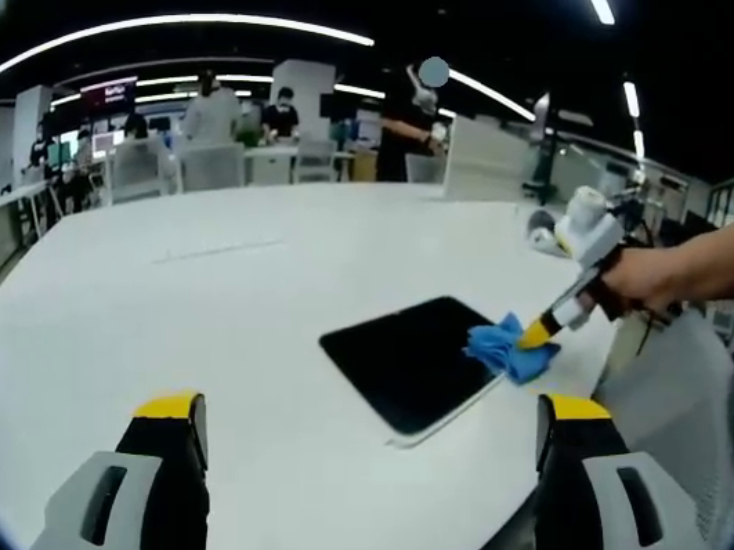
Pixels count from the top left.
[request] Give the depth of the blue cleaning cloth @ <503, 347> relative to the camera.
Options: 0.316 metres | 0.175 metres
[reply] 0.316 metres
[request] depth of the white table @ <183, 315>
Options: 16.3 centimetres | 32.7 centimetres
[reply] 32.7 centimetres
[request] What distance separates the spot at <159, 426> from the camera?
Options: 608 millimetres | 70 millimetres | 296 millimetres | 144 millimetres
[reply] 70 millimetres
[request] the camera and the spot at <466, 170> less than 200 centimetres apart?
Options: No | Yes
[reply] Yes
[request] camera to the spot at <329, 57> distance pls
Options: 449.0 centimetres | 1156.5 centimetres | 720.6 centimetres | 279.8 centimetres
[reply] 449.0 centimetres
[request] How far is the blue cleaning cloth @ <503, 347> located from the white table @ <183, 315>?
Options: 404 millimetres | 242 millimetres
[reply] 404 millimetres
